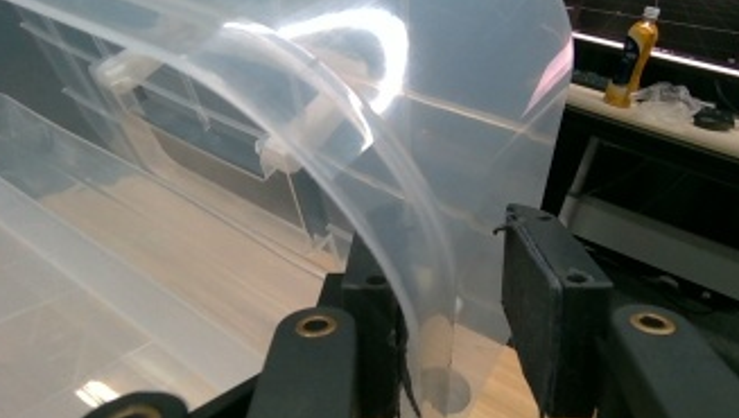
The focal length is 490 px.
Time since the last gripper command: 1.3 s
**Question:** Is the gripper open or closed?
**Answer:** The gripper is open.

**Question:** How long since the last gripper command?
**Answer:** It has been 1.3 s since the last gripper command.

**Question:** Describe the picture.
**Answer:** A black gripper has its jaws on either side of the edge of a large clear plastic container, with a bottle of orange liquid on a surface in the background.

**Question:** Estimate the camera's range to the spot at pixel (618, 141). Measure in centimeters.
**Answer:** 95.3 centimetres

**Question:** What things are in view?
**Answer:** Clear plastic container, black gripper, bottle, crumpled plastic, table

